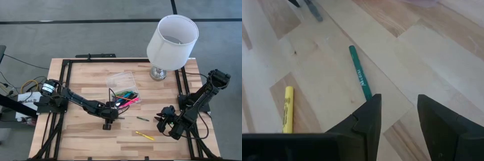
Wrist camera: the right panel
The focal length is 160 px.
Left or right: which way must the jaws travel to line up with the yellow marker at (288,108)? left
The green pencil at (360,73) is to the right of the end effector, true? no
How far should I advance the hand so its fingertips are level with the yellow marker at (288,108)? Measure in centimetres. around 7.3 centimetres
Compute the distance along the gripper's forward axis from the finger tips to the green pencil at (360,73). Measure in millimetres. around 90 millimetres
